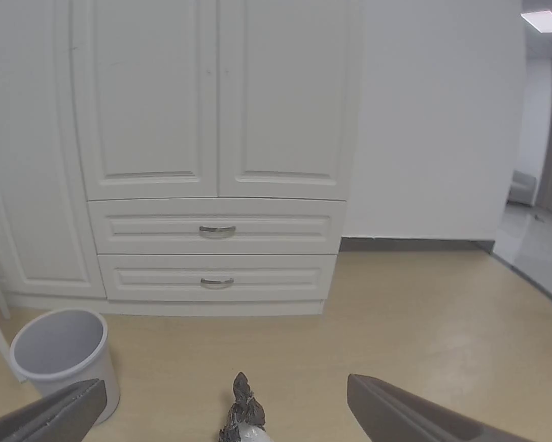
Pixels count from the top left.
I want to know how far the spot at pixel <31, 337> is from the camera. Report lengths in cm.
Roughly 40.0 centimeters
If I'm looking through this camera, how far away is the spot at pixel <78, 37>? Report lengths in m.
Roughly 0.497 meters
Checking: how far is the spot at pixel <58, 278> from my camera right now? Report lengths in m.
Roughly 0.705 meters
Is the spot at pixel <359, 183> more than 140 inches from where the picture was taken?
Nope
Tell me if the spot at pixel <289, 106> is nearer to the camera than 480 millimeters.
Nope
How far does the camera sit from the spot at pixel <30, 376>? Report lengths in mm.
Roughly 293 millimeters
